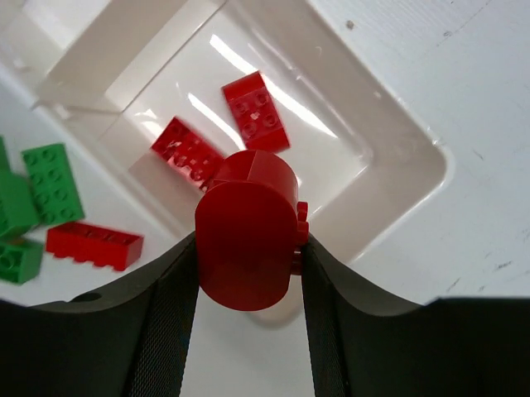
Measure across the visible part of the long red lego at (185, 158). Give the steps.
True span ≈ 3.0 cm
Edge pixels: (176, 170), (202, 138)
Span in pixels = √((202 - 176)² + (170 - 138)²) = 41 px
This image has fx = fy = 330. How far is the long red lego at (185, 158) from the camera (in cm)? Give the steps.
Distance = focal length · true span / span in pixels = 330 · 3.0 / 41 = 24.1 cm
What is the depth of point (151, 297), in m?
0.08
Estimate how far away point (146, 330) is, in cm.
7.4
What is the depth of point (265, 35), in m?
0.24
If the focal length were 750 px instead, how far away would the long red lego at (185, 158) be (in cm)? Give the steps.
Distance = focal length · true span / span in pixels = 750 · 3.0 / 41 = 54.9 cm
